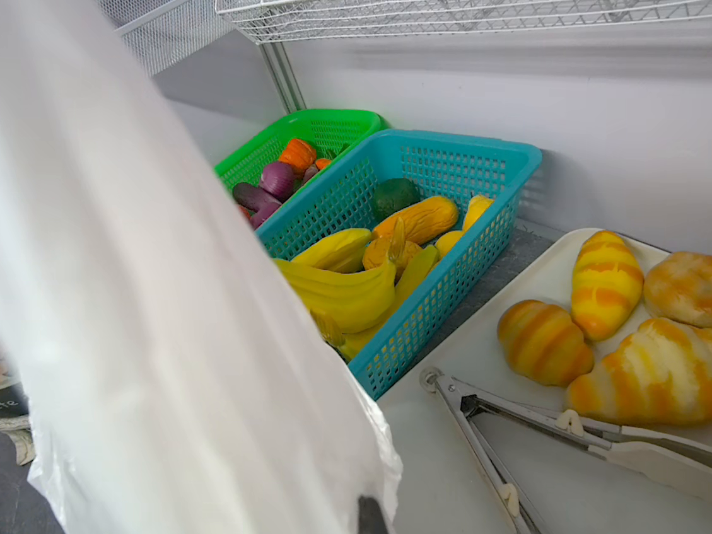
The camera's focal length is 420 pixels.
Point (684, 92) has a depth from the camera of 0.371 m.
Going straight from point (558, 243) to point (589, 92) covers 0.148 m.
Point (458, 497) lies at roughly 0.340 m from the camera.
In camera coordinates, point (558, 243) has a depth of 0.489 m.
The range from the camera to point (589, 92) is 0.429 m.
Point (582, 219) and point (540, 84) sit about 0.157 m from each other.
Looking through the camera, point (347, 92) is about 0.727 m away.
